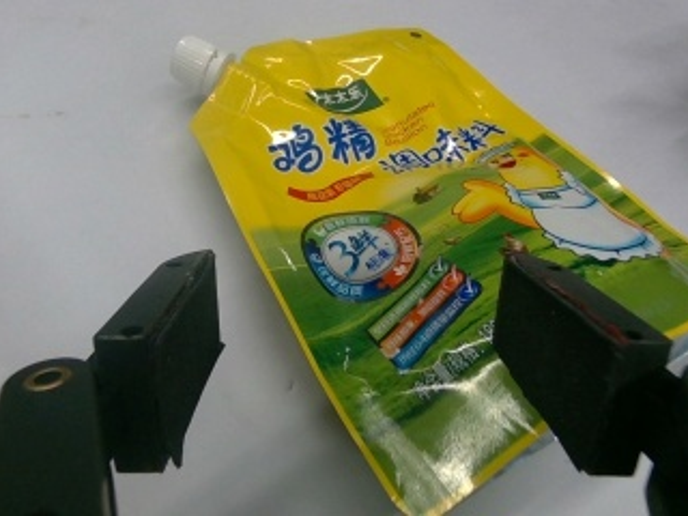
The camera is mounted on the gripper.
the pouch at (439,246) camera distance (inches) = 6.1
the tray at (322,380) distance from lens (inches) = No tray in view.
